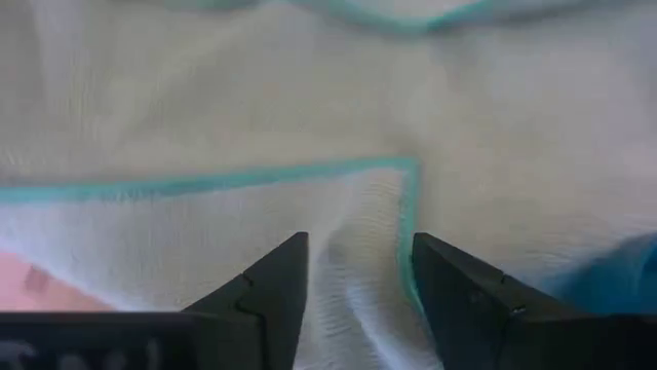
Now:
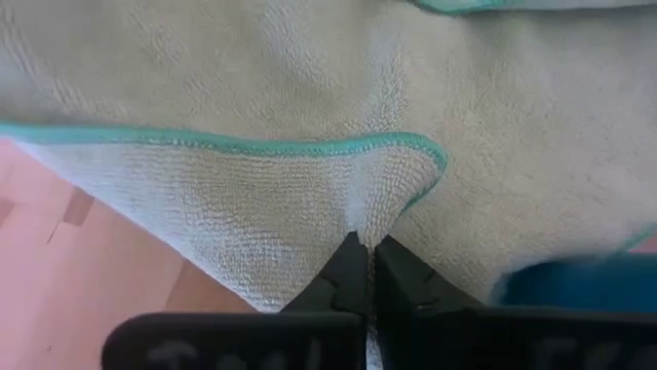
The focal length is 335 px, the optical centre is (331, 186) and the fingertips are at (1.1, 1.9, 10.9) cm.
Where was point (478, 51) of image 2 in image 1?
[440, 67]
